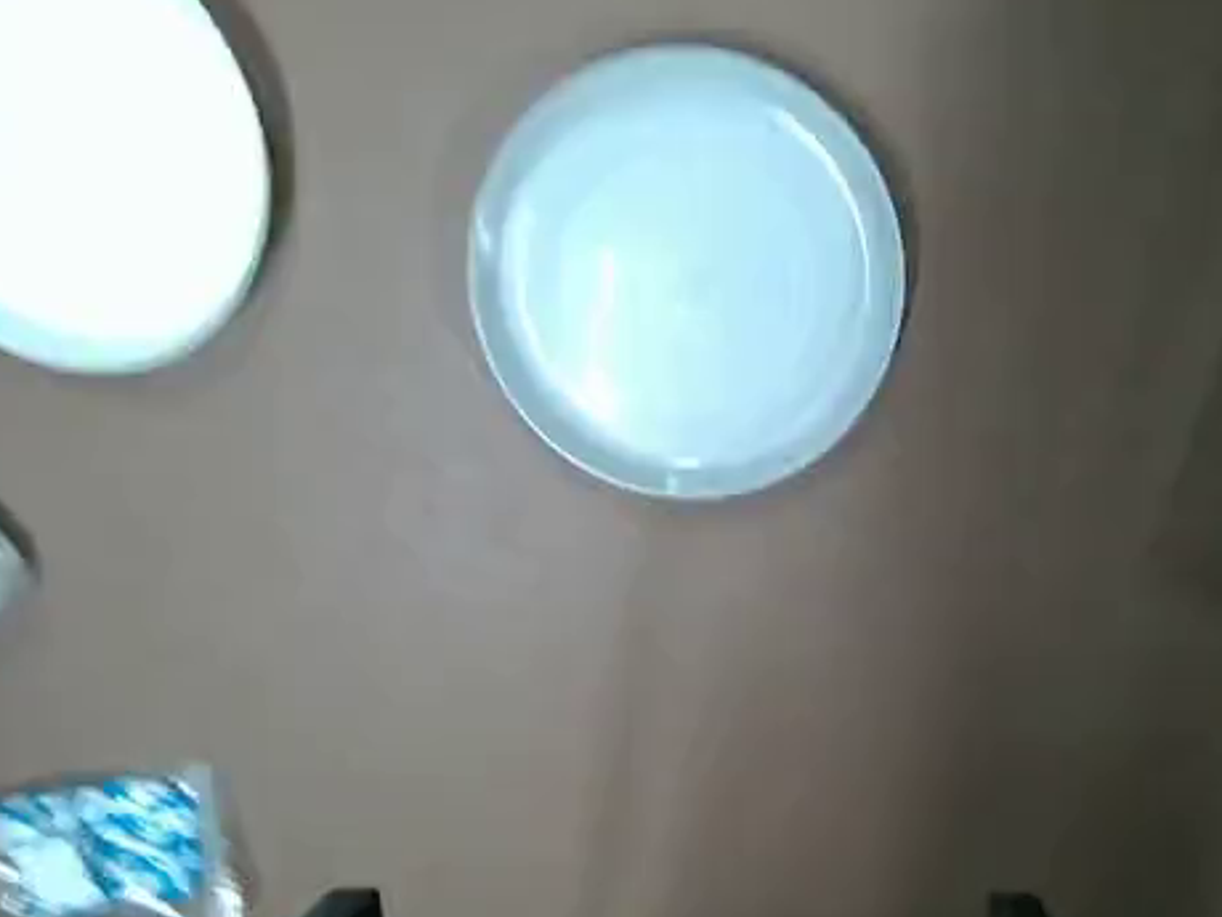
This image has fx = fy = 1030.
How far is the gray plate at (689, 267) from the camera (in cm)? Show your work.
True span: about 19.0 cm
Edge pixels: (688, 46), (688, 501)
Span in the image = 501 - 46 = 455 px
Depth = focal length * true span / span in the image = 1030 * 19.0 / 455 = 43.0 cm
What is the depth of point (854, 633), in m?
0.517
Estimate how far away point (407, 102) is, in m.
0.433
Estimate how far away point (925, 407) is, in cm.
47.4
